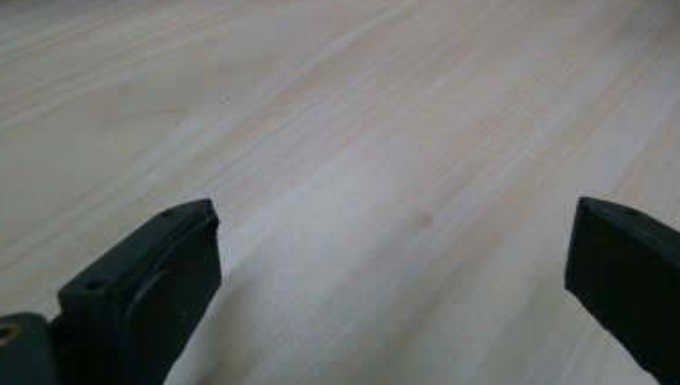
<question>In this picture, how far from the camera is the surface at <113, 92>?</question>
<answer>Depth: 142 mm.</answer>
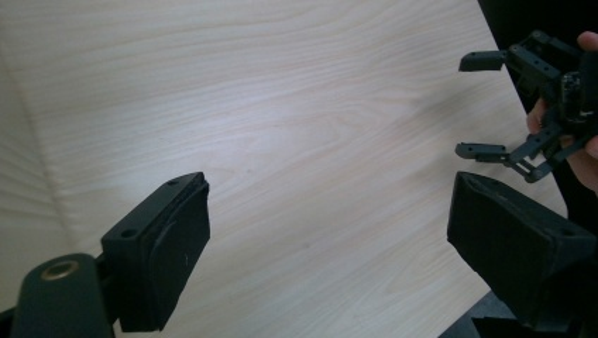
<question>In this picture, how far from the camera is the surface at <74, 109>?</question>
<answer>Depth: 231 mm.</answer>
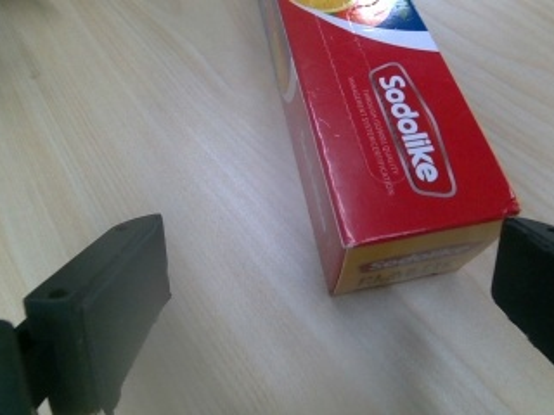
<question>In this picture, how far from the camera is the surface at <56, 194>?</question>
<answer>Depth: 177 mm.</answer>
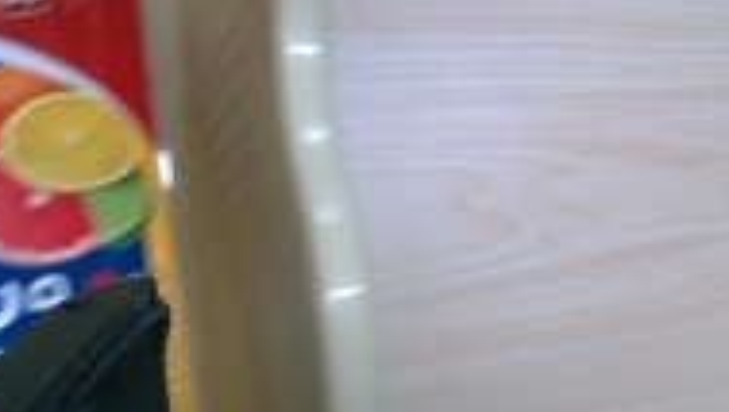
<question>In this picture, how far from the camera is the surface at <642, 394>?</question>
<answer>Depth: 341 mm.</answer>
